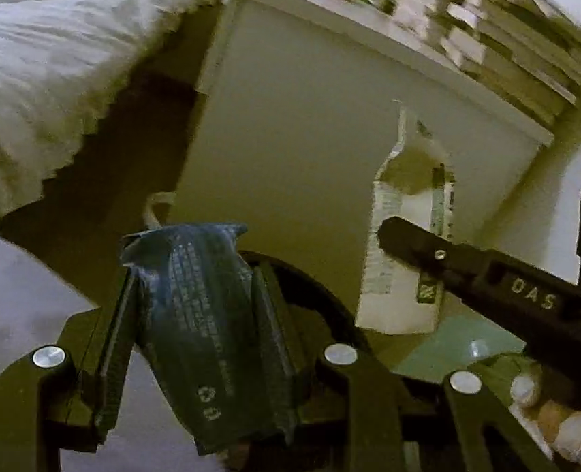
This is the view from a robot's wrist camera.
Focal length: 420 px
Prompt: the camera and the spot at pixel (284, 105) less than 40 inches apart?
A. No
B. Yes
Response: B.

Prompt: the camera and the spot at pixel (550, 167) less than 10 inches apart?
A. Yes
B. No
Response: B.

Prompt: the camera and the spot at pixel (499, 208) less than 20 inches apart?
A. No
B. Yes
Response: A.

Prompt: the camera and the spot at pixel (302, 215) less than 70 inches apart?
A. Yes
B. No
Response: A.

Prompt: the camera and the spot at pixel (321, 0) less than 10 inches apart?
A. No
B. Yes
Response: A.

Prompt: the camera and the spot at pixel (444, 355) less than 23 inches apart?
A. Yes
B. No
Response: A.

